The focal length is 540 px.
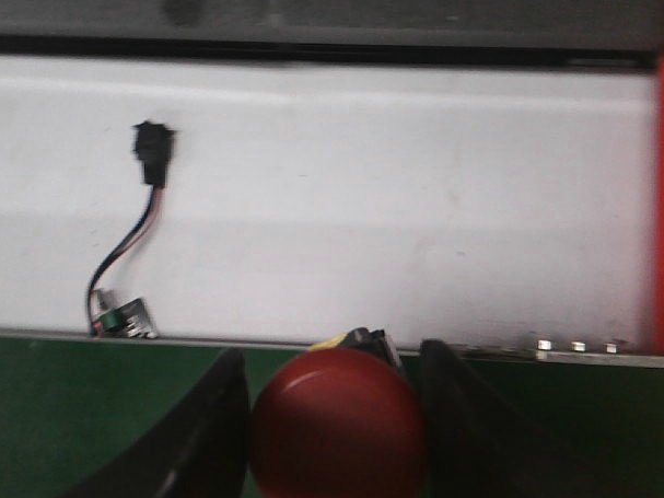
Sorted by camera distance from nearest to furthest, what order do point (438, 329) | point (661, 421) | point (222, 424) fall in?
1. point (222, 424)
2. point (661, 421)
3. point (438, 329)

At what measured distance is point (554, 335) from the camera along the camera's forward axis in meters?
0.31

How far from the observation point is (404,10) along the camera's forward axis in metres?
0.27

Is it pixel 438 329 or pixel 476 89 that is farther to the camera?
pixel 476 89

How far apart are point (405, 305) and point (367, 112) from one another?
0.12 meters

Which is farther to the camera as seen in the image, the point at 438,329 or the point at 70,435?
the point at 438,329

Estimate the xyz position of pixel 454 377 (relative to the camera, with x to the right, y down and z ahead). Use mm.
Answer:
(21, 22, 95)

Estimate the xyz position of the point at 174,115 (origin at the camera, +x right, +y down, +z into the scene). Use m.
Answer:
(-0.103, -0.087, 0.350)

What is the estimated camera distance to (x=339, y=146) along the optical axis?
337mm

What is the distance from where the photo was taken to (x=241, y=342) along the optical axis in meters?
0.32

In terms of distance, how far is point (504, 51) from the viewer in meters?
0.34

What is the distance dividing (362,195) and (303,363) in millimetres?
234

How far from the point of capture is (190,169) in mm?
343

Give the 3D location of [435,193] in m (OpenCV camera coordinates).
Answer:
(0.063, -0.034, 0.326)

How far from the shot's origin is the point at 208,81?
35.2cm

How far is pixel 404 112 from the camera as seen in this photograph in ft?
1.10

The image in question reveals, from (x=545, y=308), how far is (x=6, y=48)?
0.39m

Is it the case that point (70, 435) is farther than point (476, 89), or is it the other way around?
point (476, 89)

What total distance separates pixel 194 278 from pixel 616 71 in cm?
28.5

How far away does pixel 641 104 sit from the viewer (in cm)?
32.2

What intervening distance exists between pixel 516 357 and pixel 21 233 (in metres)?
0.31

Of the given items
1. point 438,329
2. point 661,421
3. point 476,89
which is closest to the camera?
point 661,421

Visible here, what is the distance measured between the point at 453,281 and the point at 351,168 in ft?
0.30
